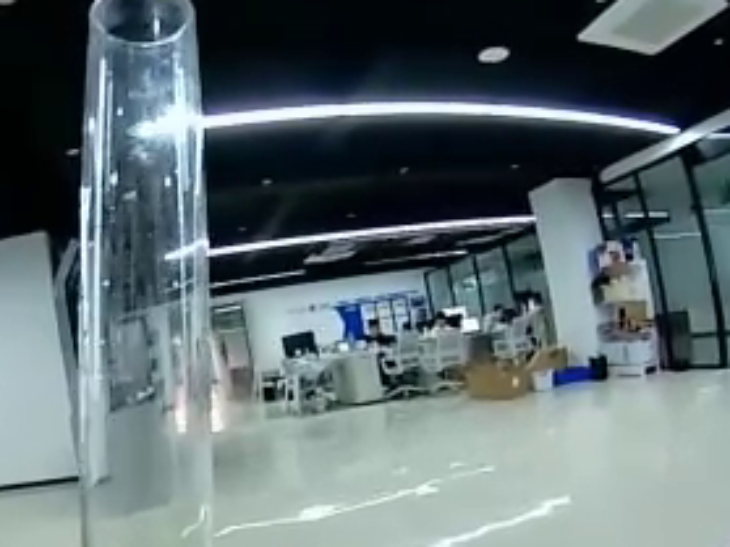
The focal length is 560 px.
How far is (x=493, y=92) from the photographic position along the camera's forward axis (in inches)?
172.67

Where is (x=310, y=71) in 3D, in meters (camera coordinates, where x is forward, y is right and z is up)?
(3.589, -0.282, 1.362)

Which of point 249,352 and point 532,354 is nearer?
point 249,352

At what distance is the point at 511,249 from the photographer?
6534 mm

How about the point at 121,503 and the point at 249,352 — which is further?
the point at 249,352

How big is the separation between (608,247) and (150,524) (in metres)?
6.608

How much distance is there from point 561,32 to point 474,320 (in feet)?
10.928

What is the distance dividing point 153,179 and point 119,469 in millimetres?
50

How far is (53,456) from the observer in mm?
4061

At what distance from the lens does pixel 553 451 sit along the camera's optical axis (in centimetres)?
357.2

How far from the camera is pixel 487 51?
3780 mm

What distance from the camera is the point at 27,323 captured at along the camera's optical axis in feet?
13.799

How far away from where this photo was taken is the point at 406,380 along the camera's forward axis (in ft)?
19.327

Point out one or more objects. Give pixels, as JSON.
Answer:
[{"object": "clear glass test tube", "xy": [142, 378]}]

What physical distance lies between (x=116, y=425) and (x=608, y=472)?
11.253ft

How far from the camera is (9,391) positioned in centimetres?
402.3

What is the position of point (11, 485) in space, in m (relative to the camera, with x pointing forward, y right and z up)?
(3.893, -3.063, -1.857)

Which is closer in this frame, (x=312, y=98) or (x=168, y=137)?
(x=168, y=137)
